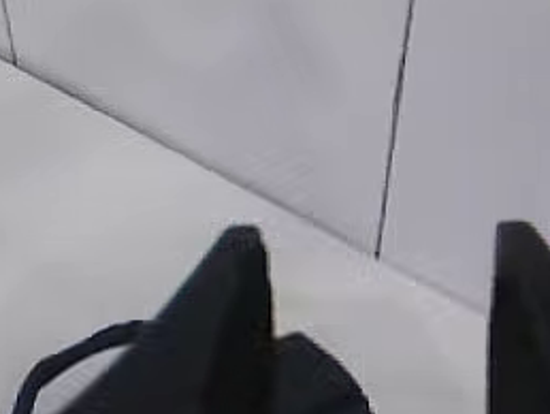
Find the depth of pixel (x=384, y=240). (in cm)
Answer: About 82.2 centimeters
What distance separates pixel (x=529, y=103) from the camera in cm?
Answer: About 62.7 centimeters
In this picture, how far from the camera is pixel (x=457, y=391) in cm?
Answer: About 77.1 centimeters
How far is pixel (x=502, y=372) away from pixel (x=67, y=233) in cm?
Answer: About 79.0 centimeters
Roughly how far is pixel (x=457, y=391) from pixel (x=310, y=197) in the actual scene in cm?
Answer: About 19.1 centimeters
